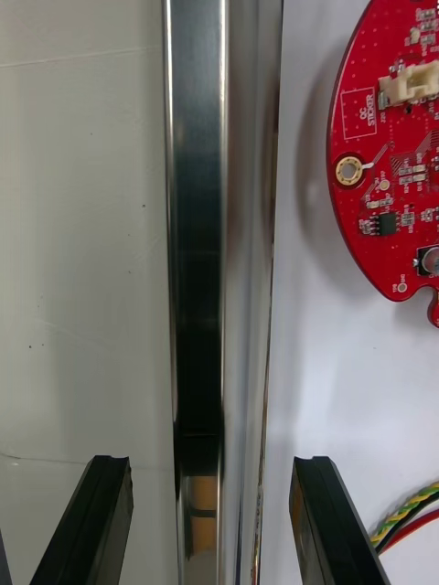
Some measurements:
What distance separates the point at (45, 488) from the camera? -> Roughly 13.7 cm from the viewpoint.
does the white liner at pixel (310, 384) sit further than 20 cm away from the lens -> no
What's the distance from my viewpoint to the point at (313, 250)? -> 9.8 cm.
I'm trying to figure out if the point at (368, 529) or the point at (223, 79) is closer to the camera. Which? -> Should be the point at (223, 79).
